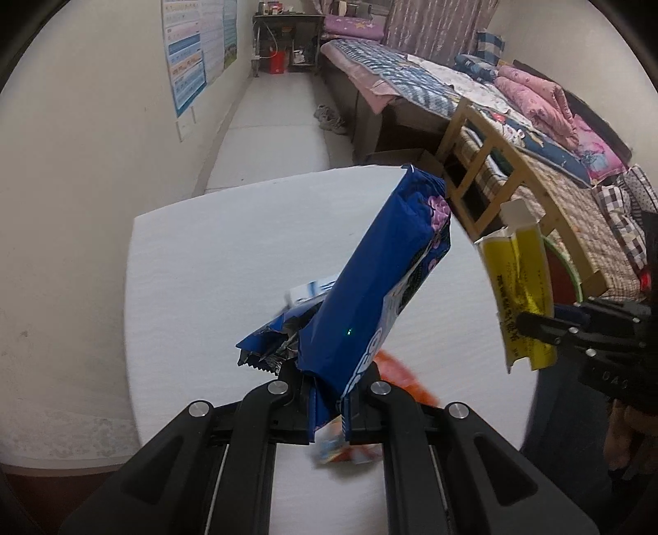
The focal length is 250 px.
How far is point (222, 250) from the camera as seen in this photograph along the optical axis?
0.322m

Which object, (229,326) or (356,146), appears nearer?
(229,326)

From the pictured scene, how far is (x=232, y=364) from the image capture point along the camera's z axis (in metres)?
0.253

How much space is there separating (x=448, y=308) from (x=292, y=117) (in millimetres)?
1574

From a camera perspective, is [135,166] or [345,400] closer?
[345,400]

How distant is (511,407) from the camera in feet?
0.832

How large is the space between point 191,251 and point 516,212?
1.215 feet

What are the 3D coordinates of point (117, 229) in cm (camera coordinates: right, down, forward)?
(-47.1, -10.9, 40.8)

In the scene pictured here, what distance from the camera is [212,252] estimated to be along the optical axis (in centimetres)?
31.8

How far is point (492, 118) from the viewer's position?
80.0 centimetres

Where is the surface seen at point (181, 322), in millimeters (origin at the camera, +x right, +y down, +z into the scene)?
(-180, 54, 266)

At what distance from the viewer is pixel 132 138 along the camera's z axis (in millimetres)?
407

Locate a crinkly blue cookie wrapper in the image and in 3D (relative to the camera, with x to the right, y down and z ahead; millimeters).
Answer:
(383, 284), at (16, 2, 77)

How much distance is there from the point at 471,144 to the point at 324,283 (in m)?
0.809

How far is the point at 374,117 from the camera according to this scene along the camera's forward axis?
84.1 cm

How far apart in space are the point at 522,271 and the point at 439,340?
0.175 meters

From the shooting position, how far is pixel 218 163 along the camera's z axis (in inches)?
42.82

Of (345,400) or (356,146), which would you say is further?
(356,146)
